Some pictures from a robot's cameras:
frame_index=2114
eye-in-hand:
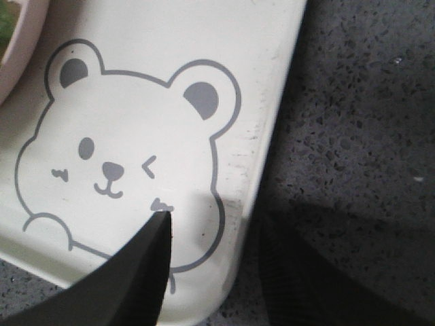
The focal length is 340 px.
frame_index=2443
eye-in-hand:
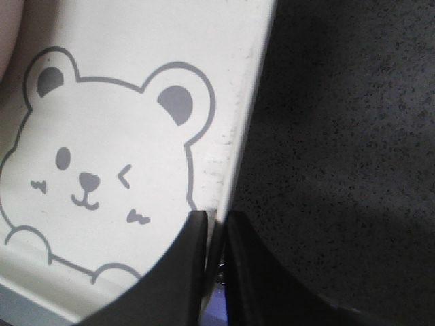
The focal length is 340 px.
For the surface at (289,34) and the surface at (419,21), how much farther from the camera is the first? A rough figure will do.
0.04 meters
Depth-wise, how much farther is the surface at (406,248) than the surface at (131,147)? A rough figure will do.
0.06 meters
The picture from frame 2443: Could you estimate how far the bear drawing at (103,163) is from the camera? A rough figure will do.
0.15 meters
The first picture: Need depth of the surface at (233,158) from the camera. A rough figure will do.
0.13 meters
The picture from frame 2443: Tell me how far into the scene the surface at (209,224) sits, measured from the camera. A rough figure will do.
0.12 meters
